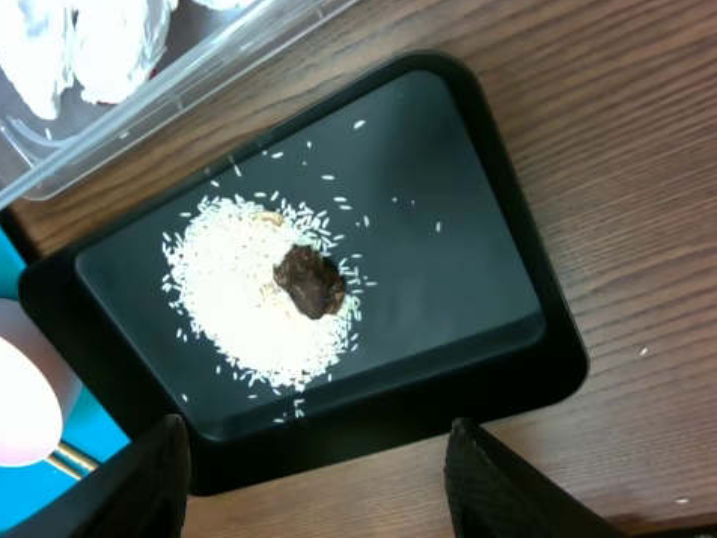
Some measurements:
> how far ahead of the gripper tips is the black tray seen at (472, 350) along its axis
Measure in m.
~0.170m
> Figure out whether the black tray seen at (472, 350) lies left or right of the hand.
right
